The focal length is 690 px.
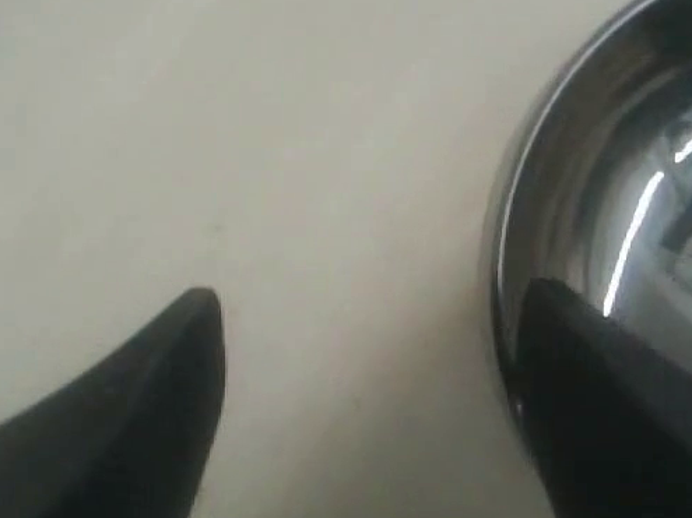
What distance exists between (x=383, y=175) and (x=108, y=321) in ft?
0.288

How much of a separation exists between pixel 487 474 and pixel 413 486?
0.020 m

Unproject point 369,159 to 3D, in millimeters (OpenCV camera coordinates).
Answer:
(7, -29, 199)

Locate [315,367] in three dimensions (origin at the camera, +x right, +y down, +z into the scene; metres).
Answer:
(-0.008, 0.030, 0.195)

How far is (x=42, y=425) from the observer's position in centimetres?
8.0

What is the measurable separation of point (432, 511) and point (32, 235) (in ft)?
0.442

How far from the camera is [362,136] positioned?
200 mm

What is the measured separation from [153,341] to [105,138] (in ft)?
0.387

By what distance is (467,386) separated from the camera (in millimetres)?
194

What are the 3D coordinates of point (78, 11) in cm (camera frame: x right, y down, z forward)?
(-7.9, -7.4, 20.4)

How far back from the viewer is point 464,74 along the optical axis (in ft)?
0.657

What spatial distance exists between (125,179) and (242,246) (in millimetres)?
39

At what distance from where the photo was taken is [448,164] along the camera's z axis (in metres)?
0.198

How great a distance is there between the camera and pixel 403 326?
0.195 meters

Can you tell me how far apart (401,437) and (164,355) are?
0.110 metres

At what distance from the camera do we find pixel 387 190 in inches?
7.80

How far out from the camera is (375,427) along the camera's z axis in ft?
0.635

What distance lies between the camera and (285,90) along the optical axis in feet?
0.661
